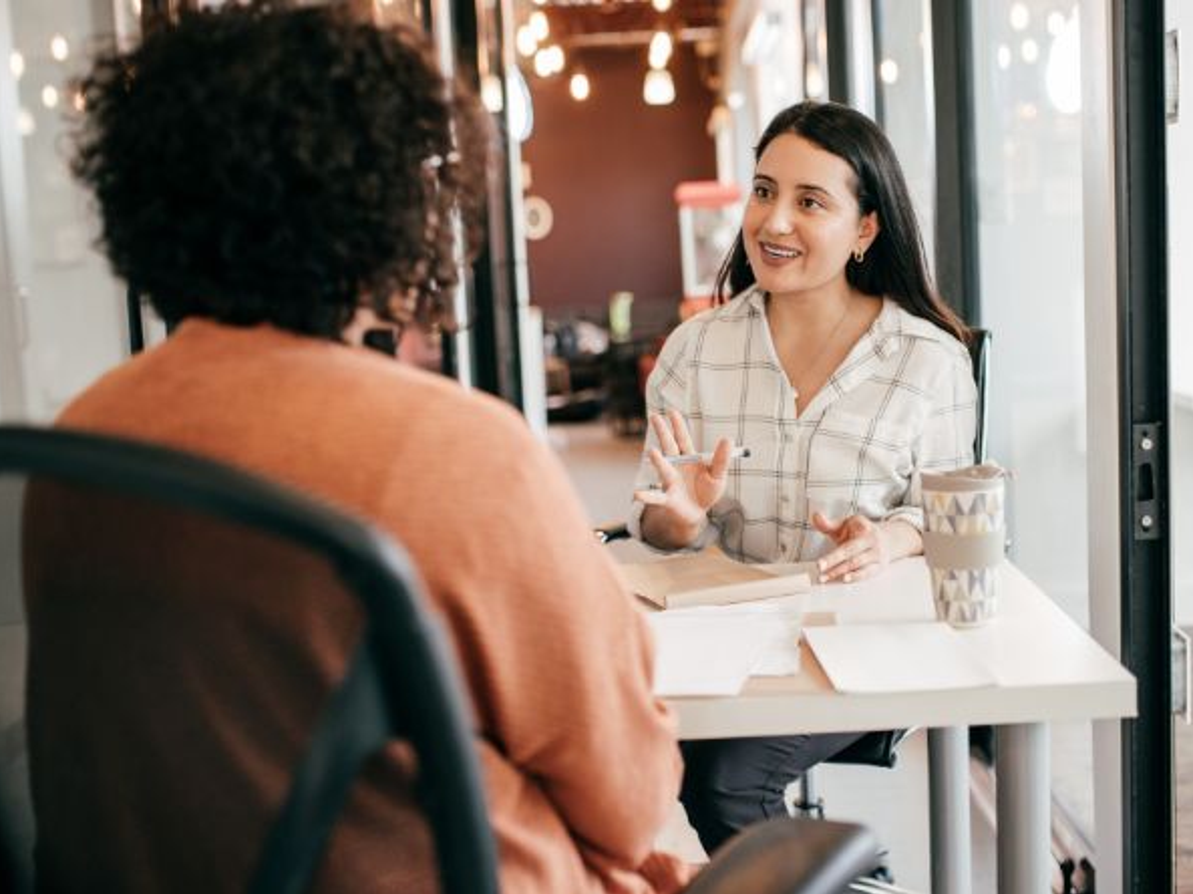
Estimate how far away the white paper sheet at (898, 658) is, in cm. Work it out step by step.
Edge pixels: (803, 632), (992, 683)
Physical span: about 19.9 cm
Span in the image = sqrt((992 - 803)^2 + (683 - 632)^2) = 196 px
Focal length: about 1430 px
Distance from the camera = focal length * physical span / span in the image = 1430 * 19.9 / 196 = 145.2 cm
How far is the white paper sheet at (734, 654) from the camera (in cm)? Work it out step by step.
Edge pixels: (654, 656), (798, 644)
Physical span: about 15.3 cm
Span in the image = sqrt((798 - 654)^2 + (656 - 644)^2) = 144 px
Distance from the camera = focal length * physical span / span in the image = 1430 * 15.3 / 144 = 151.9 cm
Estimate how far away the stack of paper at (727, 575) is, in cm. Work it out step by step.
Edge pixels: (628, 587), (808, 573)
Physical span: about 22.0 cm
Span in the image = sqrt((808 - 628)^2 + (587 - 573)^2) = 181 px
Distance from the camera = focal length * physical span / span in the image = 1430 * 22.0 / 181 = 173.8 cm
